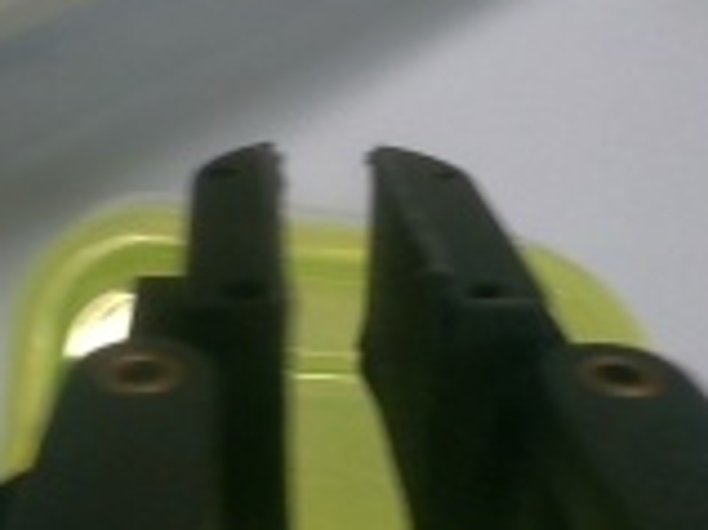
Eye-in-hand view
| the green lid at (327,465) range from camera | 19.8 centimeters |
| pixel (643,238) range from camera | 25.7 centimeters |
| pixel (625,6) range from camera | 29.6 centimeters |
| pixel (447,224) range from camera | 9.5 centimeters |
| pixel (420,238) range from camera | 9.2 centimeters |
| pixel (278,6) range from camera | 24.9 centimeters |
